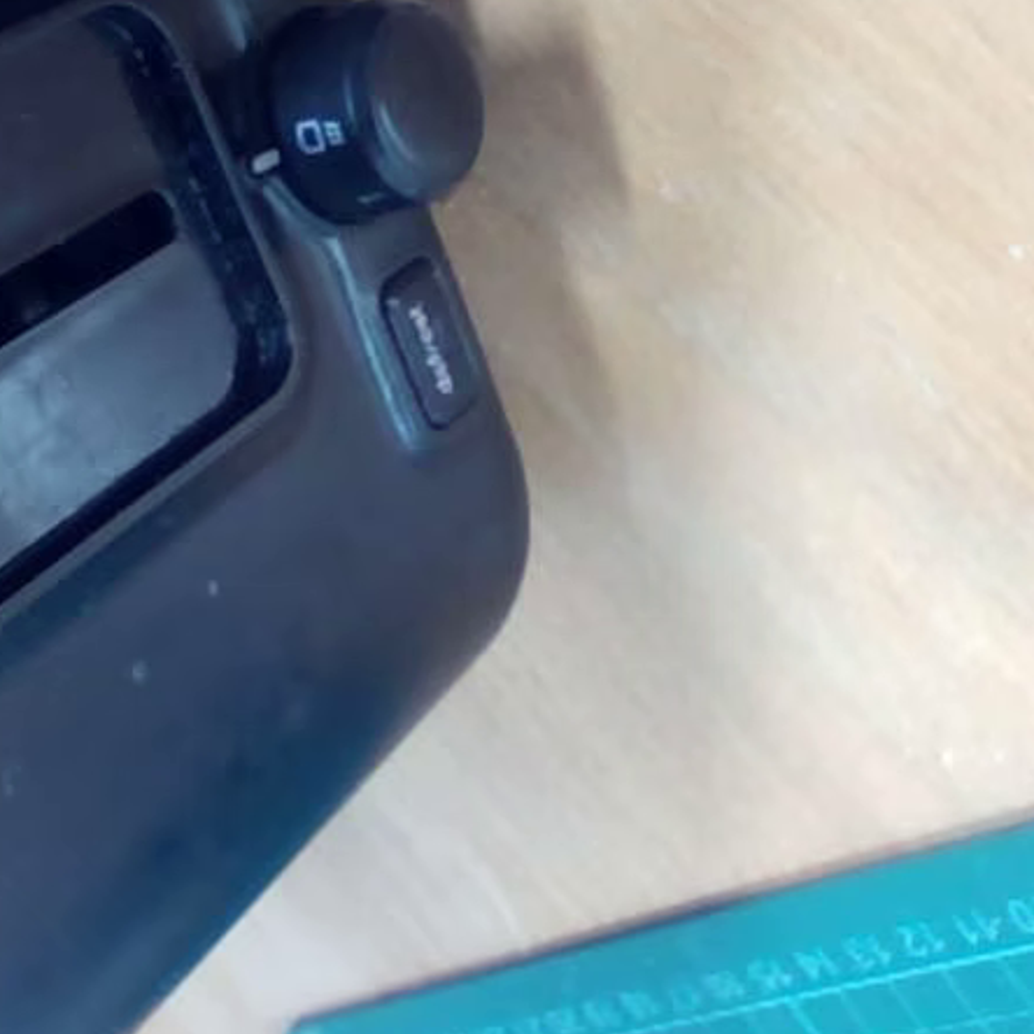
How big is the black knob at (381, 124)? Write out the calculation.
True size ~ 3.3 cm
Edge pixels: (354, 5), (400, 207)
Size in the image = sqrt((400 - 354)**2 + (207 - 5)**2) = 207 px
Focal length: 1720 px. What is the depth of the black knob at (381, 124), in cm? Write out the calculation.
Distance from the camera = focal length * true size / size in the image = 1720 * 3.3 / 207 = 27.4 cm
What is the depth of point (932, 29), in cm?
28.6
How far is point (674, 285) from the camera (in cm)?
33.7
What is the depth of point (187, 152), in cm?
26.7
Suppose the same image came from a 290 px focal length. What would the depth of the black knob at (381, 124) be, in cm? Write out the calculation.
Distance from the camera = focal length * true size / size in the image = 290 * 3.3 / 207 = 4.6 cm
